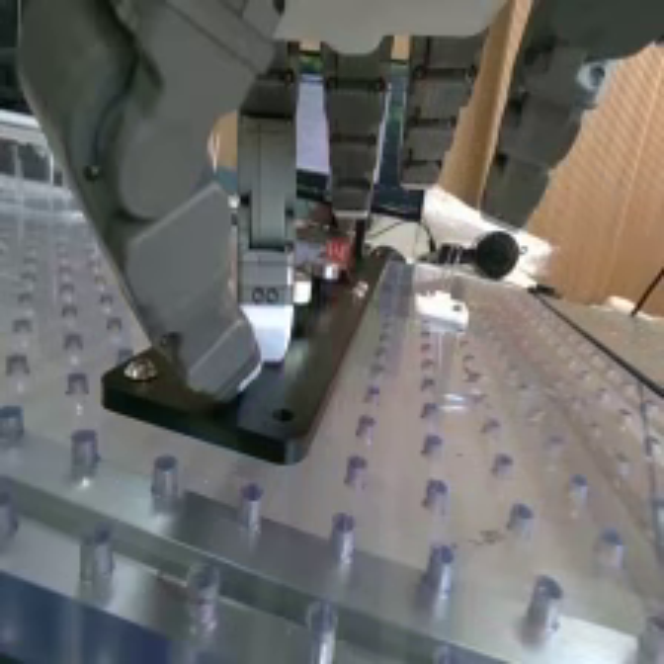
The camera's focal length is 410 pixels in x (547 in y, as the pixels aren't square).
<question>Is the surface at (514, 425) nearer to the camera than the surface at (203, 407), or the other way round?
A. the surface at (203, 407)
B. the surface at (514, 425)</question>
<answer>A</answer>
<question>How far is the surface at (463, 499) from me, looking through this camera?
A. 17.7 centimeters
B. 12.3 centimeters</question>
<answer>B</answer>
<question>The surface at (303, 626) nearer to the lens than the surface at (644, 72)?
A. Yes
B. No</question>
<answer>A</answer>
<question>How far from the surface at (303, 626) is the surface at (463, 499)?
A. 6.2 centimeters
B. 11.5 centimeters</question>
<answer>A</answer>
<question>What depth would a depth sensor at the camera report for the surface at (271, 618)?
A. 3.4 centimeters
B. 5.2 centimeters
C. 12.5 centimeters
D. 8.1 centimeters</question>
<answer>D</answer>
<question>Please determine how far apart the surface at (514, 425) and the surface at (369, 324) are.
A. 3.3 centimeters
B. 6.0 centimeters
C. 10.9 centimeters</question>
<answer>C</answer>
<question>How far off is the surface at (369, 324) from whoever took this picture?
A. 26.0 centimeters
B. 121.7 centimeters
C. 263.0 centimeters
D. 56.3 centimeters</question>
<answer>A</answer>
